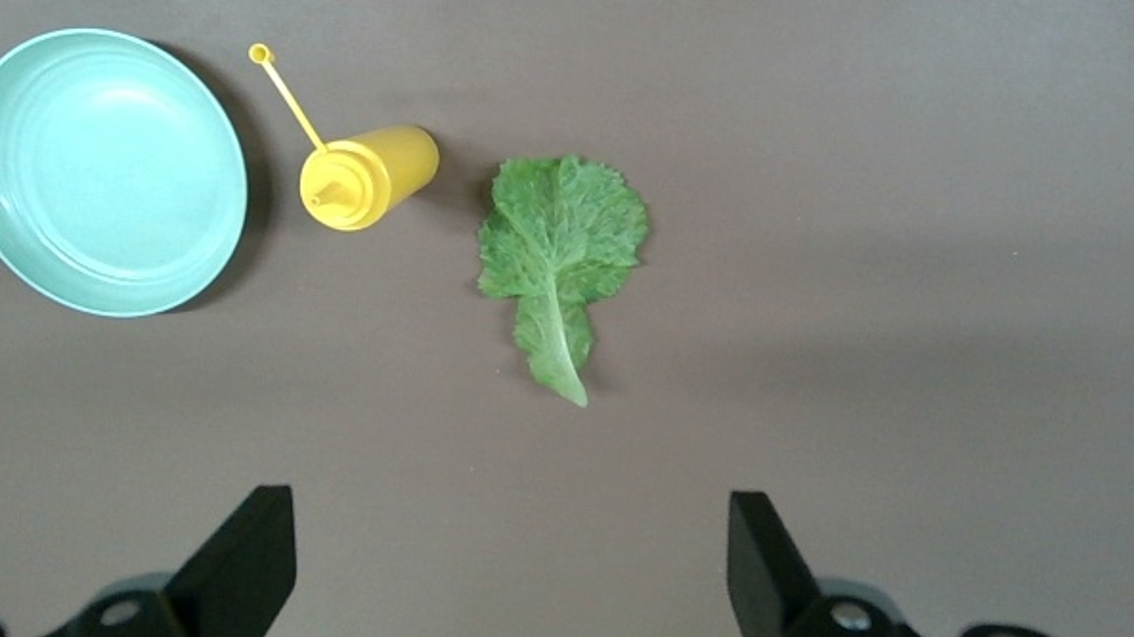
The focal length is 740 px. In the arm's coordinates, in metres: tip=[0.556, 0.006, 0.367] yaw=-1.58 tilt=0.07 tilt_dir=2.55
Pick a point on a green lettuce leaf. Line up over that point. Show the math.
Green lettuce leaf: pixel (559, 240)
Spot straight below the gripper: (566, 236)
Gap right in the image ≈ -0.004 m
Gap up in the image ≈ -0.003 m
Image right, in the arm's axes = (cos(yaw), sin(yaw)) = (cos(-1.58), sin(-1.58)) = (-0.009, -1.000)
Image up, in the arm's axes = (-sin(yaw), cos(yaw)) = (1.000, -0.009)
Move = gap right * image right + gap up * image up = -0.004 * (-0.009, -1.000) + (-0.003) * (1.000, -0.009) = (-0.003, 0.004) m
Goal = tip + move = (0.556, 0.006) + (-0.003, 0.004) = (0.553, 0.010) m
Distance to move = sqrt((-0.003)^2 + 0.004^2) = 0.005 m
Already lined up (within 0.02 m)? 0.005 < 0.02, so yes
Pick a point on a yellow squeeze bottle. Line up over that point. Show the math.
Yellow squeeze bottle: pixel (356, 176)
Spot straight below the gripper: (566, 236)
Gap right in the image ≈ -0.100 m
Gap up in the image ≈ 0.054 m
Image right, in the arm's axes = (cos(yaw), sin(yaw)) = (cos(-1.58), sin(-1.58)) = (-0.009, -1.000)
Image up, in the arm's axes = (-sin(yaw), cos(yaw)) = (1.000, -0.009)
Move = gap right * image right + gap up * image up = -0.100 * (-0.009, -1.000) + 0.054 * (1.000, -0.009) = (0.055, 0.100) m
Goal = tip + move = (0.556, 0.006) + (0.055, 0.100) = (0.611, 0.106) m
Distance to move = sqrt(0.055^2 + 0.100^2) = 0.114 m
Already lined up (within 0.02 m)? 0.114 >= 0.02, so no
